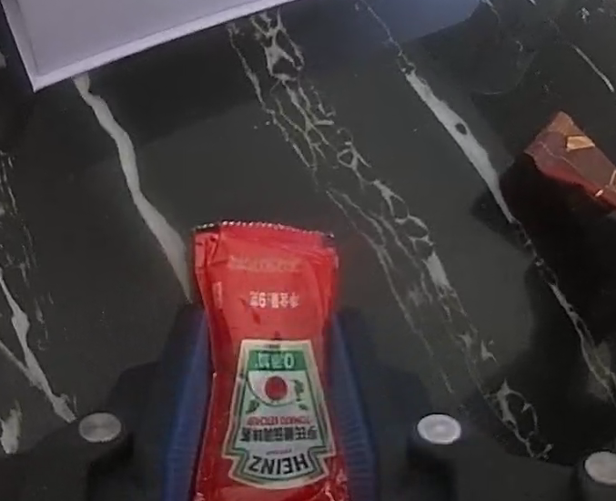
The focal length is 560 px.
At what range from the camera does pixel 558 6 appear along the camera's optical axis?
0.210 meters

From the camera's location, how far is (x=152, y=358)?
4.98 inches

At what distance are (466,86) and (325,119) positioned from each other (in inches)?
2.15

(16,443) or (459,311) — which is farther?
(459,311)

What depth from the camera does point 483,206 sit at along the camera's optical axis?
0.162 meters

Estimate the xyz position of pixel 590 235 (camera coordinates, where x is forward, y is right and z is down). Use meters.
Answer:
(0.149, 0.083, -0.002)

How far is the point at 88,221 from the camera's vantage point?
135mm

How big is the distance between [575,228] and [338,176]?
81mm

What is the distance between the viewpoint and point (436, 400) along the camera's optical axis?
13.8cm

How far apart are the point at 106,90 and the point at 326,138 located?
6.6 cm

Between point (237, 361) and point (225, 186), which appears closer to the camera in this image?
point (237, 361)

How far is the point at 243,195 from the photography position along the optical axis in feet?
0.482

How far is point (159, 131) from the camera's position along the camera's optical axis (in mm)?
148

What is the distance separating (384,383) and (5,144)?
11.7cm

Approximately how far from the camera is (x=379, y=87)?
17.0cm

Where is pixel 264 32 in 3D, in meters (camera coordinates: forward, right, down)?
(0.169, -0.014, -0.069)

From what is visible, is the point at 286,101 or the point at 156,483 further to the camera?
the point at 286,101

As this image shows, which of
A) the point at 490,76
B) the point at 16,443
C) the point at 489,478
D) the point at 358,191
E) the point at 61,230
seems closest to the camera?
the point at 489,478

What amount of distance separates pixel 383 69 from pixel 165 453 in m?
0.138

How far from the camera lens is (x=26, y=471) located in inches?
2.63

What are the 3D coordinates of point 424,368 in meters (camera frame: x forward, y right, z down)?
(0.140, 0.030, 0.031)

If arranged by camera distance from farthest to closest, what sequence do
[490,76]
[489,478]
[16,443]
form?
1. [490,76]
2. [16,443]
3. [489,478]

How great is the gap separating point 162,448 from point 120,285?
0.205 ft
